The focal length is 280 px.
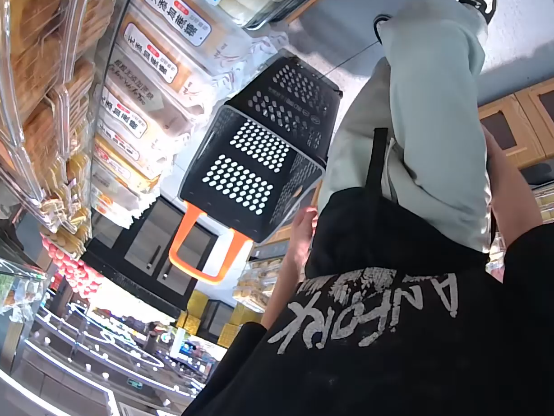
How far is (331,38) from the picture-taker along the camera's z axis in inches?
36.25

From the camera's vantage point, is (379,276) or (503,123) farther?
(503,123)

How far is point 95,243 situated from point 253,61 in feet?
6.95

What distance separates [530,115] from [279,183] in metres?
1.03

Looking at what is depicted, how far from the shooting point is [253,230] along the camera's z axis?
3.556ft

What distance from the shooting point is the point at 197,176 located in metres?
1.02

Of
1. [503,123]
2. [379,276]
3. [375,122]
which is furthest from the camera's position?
[503,123]

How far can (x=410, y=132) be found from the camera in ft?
1.11

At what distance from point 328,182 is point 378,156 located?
0.384 ft

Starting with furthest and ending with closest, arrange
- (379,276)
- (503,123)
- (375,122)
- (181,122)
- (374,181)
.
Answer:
1. (503,123)
2. (181,122)
3. (375,122)
4. (374,181)
5. (379,276)

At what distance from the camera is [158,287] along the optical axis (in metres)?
2.14

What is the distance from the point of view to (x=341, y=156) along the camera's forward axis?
0.48 metres

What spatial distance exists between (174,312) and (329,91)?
6.829 ft

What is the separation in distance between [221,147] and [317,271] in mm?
815

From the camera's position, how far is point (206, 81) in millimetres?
446

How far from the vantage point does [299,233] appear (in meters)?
0.56

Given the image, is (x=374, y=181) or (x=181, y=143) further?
(x=181, y=143)

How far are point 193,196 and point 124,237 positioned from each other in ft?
4.57

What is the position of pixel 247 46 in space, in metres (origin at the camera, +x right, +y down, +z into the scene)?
(-0.052, -0.252, 0.383)

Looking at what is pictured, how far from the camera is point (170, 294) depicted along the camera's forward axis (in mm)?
2182

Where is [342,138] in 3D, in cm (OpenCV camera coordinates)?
(11.9, -13.0, 49.4)

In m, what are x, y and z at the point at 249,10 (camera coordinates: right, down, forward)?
(-0.045, -0.265, 0.306)
